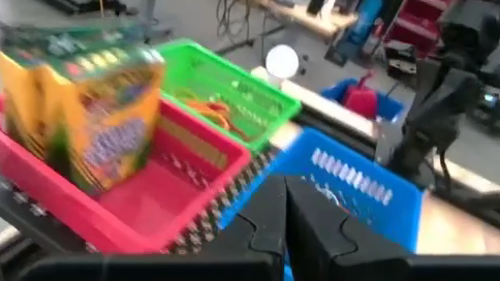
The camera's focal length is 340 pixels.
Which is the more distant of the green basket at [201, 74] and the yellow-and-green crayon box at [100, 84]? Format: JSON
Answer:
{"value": "green basket"}
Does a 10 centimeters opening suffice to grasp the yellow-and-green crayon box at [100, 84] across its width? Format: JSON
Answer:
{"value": true}
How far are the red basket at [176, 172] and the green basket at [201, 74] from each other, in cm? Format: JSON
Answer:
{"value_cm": 13.9}
